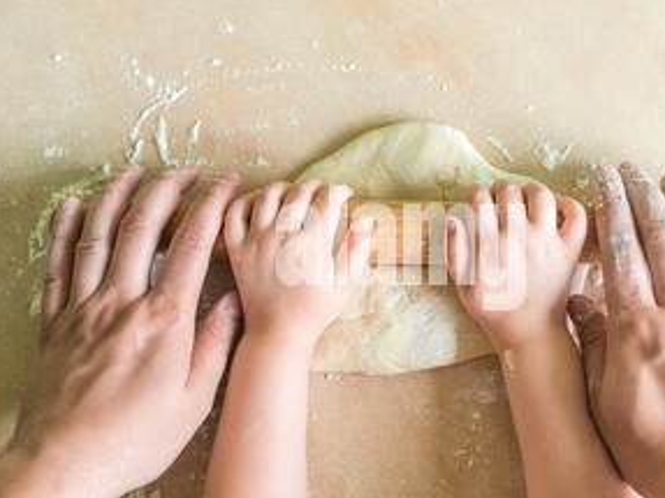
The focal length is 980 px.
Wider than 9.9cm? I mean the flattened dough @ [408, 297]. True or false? True
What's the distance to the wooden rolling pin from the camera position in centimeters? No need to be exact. 52cm
